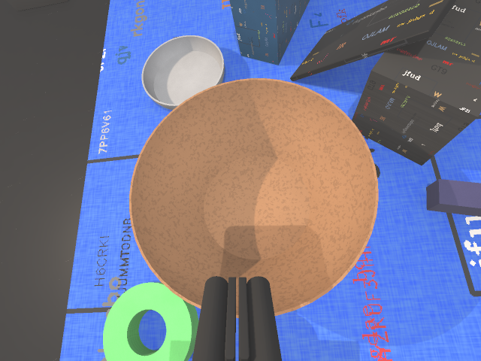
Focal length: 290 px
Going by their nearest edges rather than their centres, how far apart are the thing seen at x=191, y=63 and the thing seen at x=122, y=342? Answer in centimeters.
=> 16.5
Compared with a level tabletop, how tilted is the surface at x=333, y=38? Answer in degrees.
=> 47
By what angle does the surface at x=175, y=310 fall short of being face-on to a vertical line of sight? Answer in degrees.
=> 0
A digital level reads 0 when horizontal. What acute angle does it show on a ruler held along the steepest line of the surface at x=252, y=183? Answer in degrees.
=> 0
